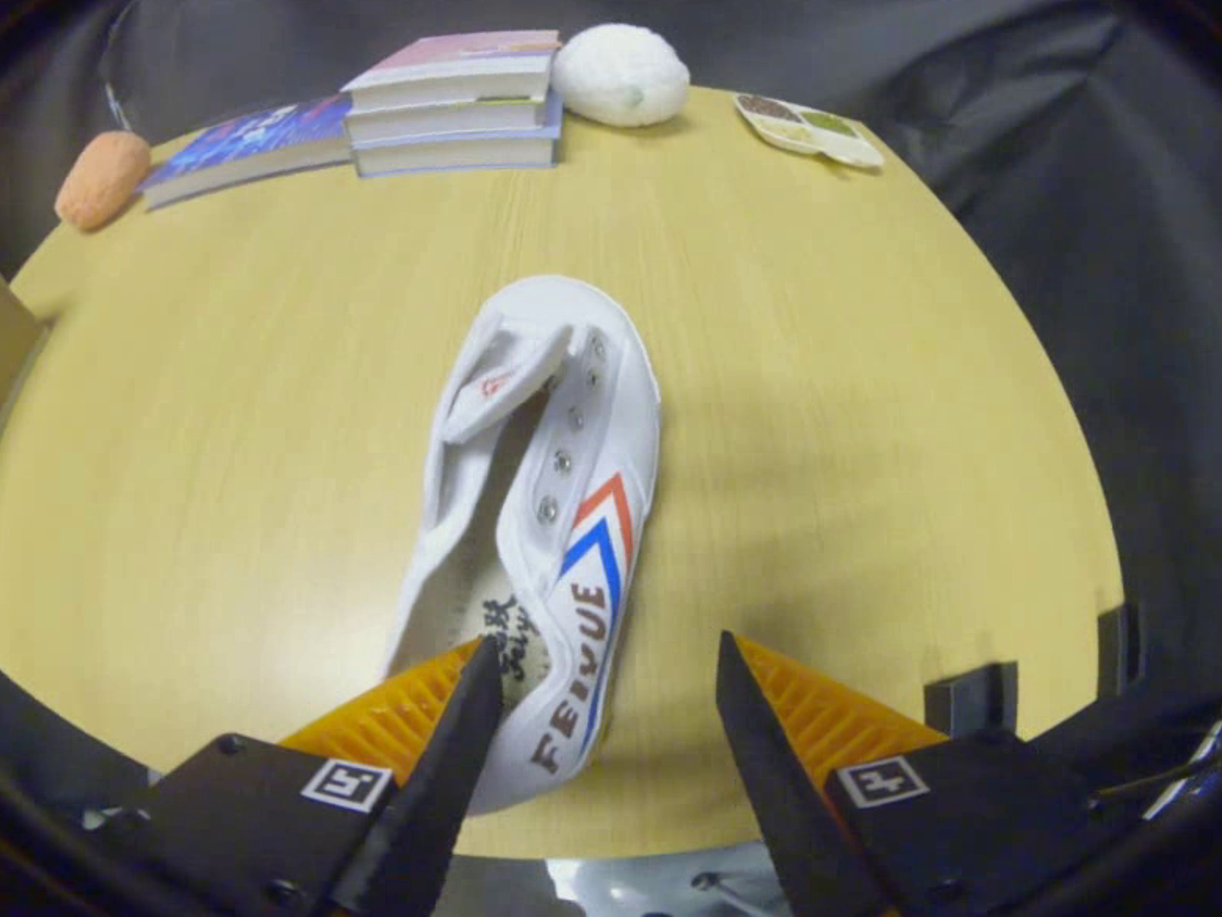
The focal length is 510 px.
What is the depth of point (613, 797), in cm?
18.5
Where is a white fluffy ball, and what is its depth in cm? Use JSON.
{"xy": [621, 74], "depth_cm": 32.5}
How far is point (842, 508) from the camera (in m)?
0.262
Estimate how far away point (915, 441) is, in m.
0.290
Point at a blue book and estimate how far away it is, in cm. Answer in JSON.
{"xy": [467, 148], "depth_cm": 33.1}
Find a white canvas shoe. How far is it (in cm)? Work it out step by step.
Pixel: (481, 591)
Edges: (422, 526), (631, 567)
Apparent size = sqrt((631 - 422)^2 + (567 - 526)^2) = 213 px
True size: about 7.7 cm
Distance = focal length * true size / apparent size = 510 * 7.7 / 213 = 18.4 cm
